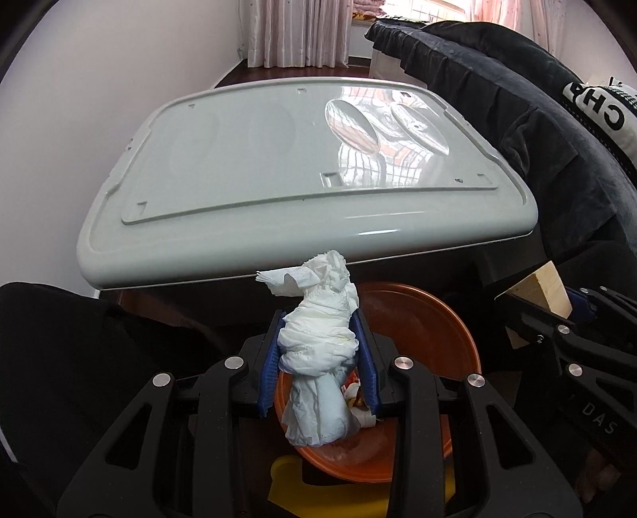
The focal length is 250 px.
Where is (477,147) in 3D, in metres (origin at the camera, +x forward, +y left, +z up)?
(0.335, -0.278, 0.197)

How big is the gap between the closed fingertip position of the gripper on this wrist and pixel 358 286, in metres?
0.15

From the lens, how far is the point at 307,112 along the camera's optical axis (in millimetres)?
346

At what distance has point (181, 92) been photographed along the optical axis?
0.77 metres

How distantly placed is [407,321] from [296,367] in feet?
0.89

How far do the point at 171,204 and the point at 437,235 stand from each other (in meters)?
0.28

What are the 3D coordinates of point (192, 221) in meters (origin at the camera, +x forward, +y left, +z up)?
(0.217, 0.126, 0.037)

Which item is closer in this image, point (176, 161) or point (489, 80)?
point (176, 161)

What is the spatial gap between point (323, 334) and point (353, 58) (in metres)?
2.31

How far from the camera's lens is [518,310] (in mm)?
92

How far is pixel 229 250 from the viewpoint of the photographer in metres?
0.20

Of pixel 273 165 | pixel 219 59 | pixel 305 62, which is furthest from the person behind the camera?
pixel 305 62

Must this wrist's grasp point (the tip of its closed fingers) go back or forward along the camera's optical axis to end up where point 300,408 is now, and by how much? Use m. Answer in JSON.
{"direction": "back", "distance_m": 0.050}

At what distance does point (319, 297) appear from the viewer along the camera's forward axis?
10.4 cm

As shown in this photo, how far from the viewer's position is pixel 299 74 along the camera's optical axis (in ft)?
4.79

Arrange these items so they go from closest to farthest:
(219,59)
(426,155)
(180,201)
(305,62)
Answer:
(180,201) < (426,155) < (219,59) < (305,62)

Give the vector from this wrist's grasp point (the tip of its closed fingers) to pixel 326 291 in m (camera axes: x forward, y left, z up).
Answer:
(-0.024, -0.003, 0.020)

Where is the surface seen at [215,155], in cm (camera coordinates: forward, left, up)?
(27.6, 13.5, 13.2)

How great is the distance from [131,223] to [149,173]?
94 millimetres

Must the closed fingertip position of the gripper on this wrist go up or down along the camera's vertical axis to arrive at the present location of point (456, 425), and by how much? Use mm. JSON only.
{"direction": "down", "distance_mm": 21}

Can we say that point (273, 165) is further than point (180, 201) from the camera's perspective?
Yes

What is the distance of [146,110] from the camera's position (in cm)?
56.6

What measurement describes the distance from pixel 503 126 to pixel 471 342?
1.334 ft

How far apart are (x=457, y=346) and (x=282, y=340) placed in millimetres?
266

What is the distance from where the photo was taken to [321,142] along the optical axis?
11.66 inches

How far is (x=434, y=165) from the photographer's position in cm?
28.4

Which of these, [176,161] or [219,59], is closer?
[176,161]
